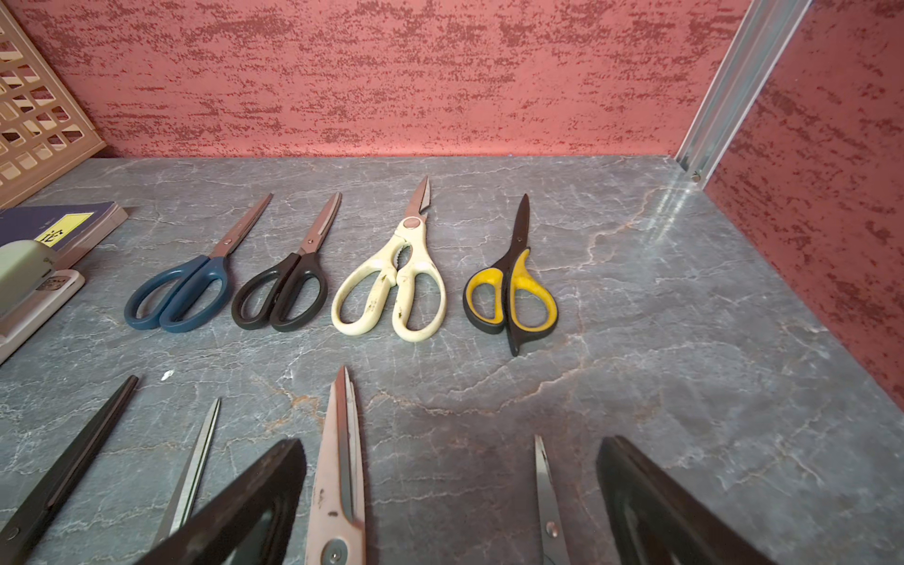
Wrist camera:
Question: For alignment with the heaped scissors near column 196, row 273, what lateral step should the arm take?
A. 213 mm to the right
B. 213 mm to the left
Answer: B. 213 mm to the left

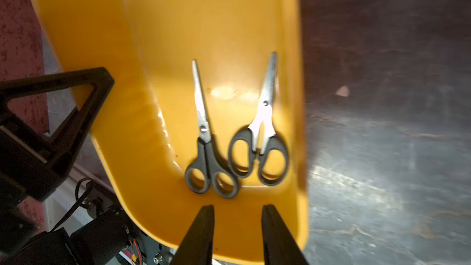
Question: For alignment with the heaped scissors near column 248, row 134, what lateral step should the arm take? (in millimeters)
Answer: 12 mm to the right

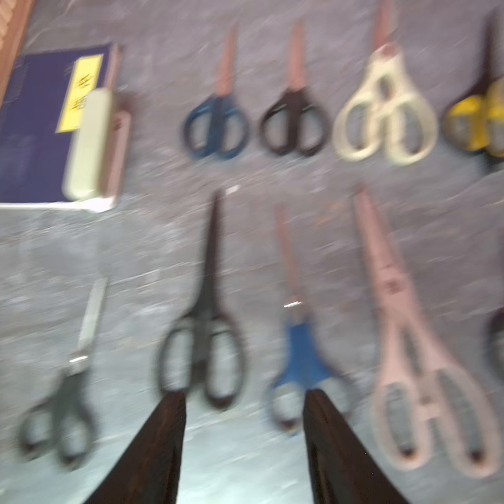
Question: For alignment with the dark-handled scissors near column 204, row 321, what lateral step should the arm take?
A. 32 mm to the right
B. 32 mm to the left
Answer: B. 32 mm to the left

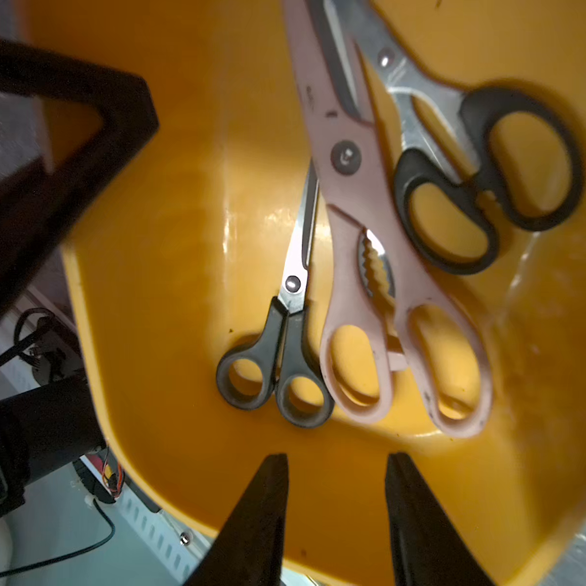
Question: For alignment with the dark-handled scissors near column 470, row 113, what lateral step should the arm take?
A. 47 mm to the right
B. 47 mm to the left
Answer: A. 47 mm to the right

